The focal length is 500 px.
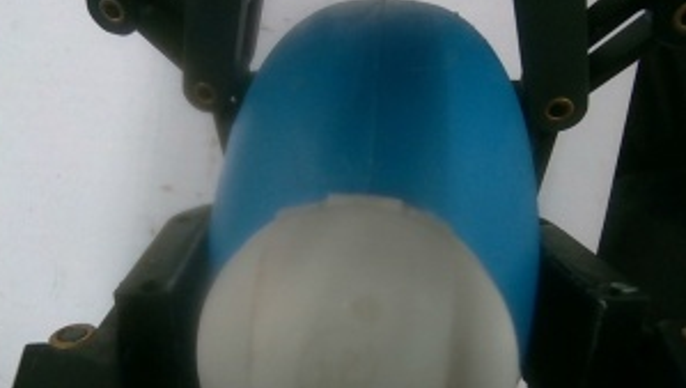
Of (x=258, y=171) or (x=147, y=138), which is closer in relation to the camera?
(x=258, y=171)

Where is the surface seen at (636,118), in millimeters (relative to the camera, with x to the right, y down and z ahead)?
(261, -67, 469)

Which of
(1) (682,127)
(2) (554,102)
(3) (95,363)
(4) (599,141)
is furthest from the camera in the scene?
(1) (682,127)

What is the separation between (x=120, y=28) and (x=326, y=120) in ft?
0.168

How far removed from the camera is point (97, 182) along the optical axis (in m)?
0.336

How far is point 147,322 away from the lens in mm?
67

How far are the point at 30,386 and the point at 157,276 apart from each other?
0.070 ft

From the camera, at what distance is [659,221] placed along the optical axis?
44.2 cm

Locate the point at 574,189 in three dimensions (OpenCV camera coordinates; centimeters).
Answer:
(14.8, -0.2, 33.2)

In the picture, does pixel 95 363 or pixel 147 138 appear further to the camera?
pixel 147 138

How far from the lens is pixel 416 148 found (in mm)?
67

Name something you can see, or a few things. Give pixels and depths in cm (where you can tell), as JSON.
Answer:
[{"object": "blue shoulder", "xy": [379, 132], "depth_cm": 6.8}, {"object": "cap", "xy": [359, 363]}]

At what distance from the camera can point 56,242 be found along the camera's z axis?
336 millimetres

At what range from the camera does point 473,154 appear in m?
0.070

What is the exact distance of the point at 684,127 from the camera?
1.480 ft

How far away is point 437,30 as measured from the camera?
0.084 metres

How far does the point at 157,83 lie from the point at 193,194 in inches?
3.10

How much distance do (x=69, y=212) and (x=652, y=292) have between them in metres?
0.457
